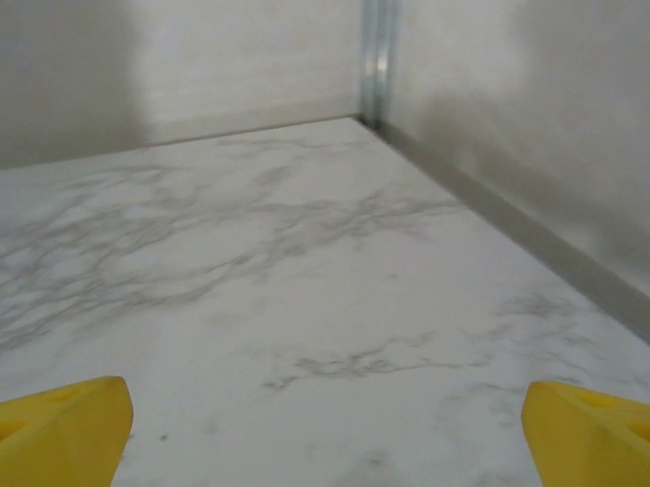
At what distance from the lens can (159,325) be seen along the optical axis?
233 millimetres

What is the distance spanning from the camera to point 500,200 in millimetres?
383

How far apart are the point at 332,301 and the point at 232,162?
223 millimetres

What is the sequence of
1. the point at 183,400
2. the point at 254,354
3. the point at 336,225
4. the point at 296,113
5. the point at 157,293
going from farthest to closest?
1. the point at 296,113
2. the point at 336,225
3. the point at 157,293
4. the point at 254,354
5. the point at 183,400

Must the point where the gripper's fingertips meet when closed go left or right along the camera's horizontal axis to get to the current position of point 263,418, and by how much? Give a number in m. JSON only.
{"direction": "left", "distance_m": 0.029}

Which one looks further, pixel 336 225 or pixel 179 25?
pixel 179 25

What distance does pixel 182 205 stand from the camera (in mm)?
342

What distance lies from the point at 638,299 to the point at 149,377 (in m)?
0.310

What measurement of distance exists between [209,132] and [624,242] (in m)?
0.438

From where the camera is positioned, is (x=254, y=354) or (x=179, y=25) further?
(x=179, y=25)

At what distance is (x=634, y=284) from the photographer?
27.5 cm

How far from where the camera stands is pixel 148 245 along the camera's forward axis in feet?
0.971

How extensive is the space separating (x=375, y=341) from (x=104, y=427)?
6.25 inches

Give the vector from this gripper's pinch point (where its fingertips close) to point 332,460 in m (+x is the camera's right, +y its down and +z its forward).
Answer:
(0.003, 0.056, 0.078)

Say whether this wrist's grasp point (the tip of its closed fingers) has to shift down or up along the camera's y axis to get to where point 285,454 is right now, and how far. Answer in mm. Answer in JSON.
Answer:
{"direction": "down", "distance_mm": 54}

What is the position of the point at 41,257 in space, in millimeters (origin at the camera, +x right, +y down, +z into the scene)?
(-205, 7, 286)

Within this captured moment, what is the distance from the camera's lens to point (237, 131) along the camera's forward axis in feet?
1.671

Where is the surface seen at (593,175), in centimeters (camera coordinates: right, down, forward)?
(19.9, -5.3, 29.3)

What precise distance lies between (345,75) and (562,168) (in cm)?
30.6

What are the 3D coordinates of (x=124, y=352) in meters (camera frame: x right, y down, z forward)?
(-0.110, 0.058, 0.217)

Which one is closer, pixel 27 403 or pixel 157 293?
pixel 27 403

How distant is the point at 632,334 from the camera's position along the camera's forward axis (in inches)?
8.88

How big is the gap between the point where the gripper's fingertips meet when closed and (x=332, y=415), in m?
0.104

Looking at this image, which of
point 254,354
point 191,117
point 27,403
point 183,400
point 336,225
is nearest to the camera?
point 27,403

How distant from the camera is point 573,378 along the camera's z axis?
0.202 m

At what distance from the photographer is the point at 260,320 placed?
23.6 cm

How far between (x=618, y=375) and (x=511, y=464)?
83mm
